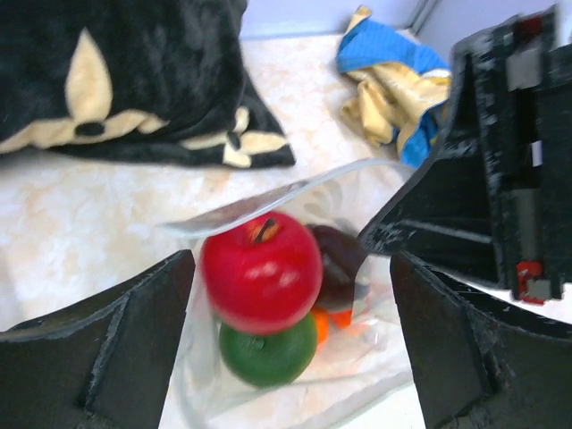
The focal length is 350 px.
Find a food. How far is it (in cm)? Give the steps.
Position in the image: (269, 361)
Edges: (222, 358), (315, 347)
Apparent size = sqrt((315 - 222)^2 + (358 - 347)^2) = 94 px
Actual size: about 6.8 cm
Depth = focal length * actual size / apparent size = 350 * 6.8 / 94 = 25.3 cm
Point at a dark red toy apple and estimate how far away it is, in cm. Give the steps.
Position in the image: (261, 267)
Edges: (243, 224), (286, 327)
Apparent size = sqrt((286 - 243)^2 + (327 - 224)^2) = 112 px
Actual size: about 6.8 cm
Depth = focal length * actual size / apparent size = 350 * 6.8 / 112 = 21.2 cm
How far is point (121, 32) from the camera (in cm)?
30.1
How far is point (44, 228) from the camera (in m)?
0.353
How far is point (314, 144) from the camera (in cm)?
51.1
